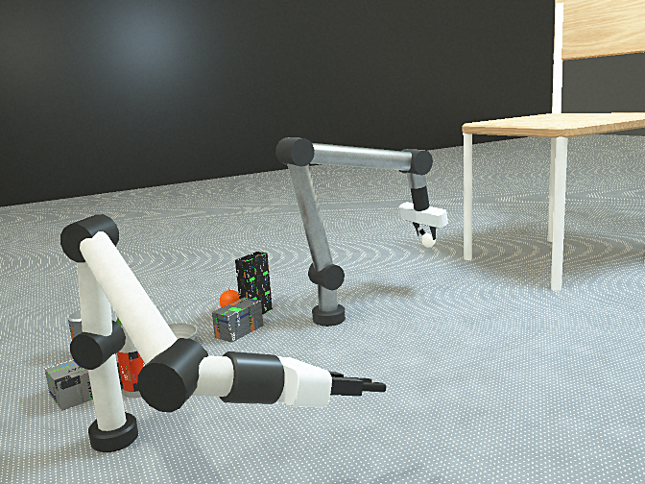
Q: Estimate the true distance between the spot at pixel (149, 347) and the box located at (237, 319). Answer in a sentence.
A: The vector from the spot at pixel (149, 347) to the box located at (237, 319) has a length of 75 cm.
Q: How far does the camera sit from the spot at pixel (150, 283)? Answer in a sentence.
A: Along the camera's viewing axis, the spot at pixel (150, 283) is 199 cm out.
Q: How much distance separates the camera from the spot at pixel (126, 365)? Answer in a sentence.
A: In this image, the depth of the spot at pixel (126, 365) is roughly 120 cm.
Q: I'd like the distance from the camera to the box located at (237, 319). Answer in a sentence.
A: The box located at (237, 319) is at a depth of 148 cm.
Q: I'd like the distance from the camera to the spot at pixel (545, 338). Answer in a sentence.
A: Relative to the camera, the spot at pixel (545, 338) sits at a depth of 140 cm.
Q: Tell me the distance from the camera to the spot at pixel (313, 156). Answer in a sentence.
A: The distance between the camera and the spot at pixel (313, 156) comes out to 142 cm.
